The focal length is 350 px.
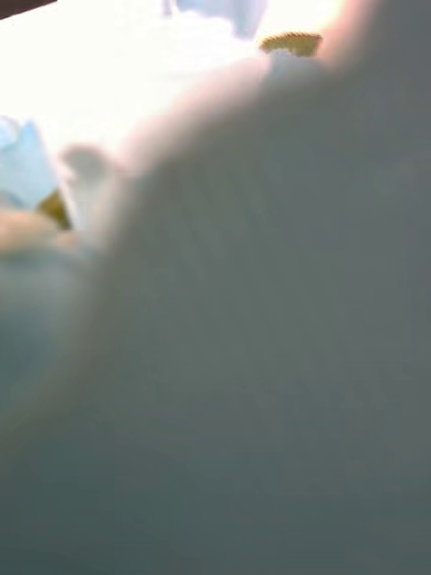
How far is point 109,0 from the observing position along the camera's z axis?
271 millimetres

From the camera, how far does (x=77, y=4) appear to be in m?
0.28
